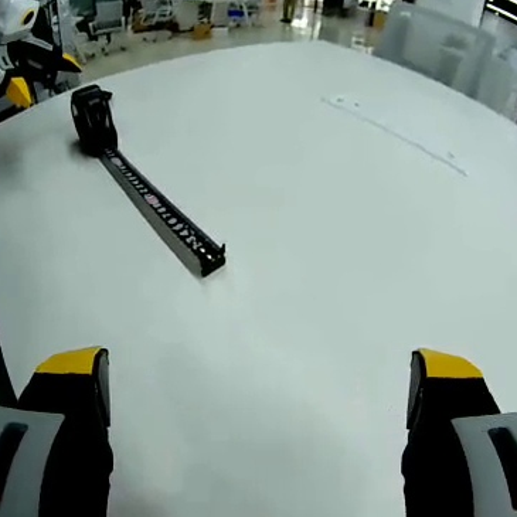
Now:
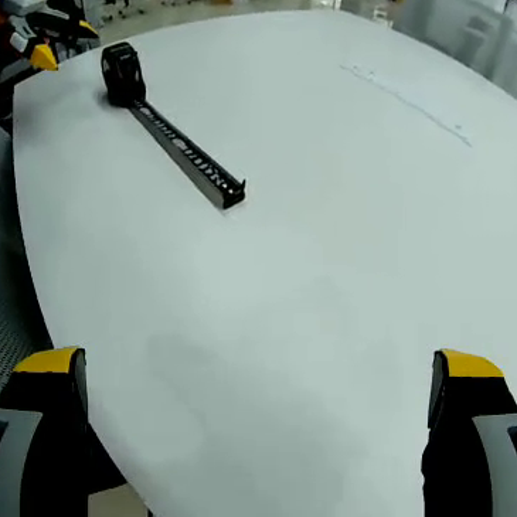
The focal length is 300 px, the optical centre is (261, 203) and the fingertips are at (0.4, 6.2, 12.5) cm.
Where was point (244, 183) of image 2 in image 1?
[223, 247]
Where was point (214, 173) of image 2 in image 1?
[190, 235]
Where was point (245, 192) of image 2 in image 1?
[225, 257]
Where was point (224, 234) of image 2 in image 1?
[204, 303]
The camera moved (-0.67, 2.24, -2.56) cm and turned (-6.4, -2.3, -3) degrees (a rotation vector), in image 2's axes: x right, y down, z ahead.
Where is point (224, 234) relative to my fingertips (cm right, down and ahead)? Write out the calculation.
Same point in image 1: (204, 303)
Lens distortion: too large to triangulate
Depth by eye ≈ 24.7 cm
Right of the camera = (x - centre x) · depth / focal length = (224 - 261) · 24.7 / 300 = -3.0 cm
Down from the camera = (y - centre y) · depth / focal length = (234 - 203) · 24.7 / 300 = 2.6 cm
Offset = (right, down, depth) - fingertips = (-3.0, 2.6, 24.7) - (0.4, 6.2, 12.5) = (-3.4, -3.6, 12.2) cm
Would closing now pinch that exact spot? no
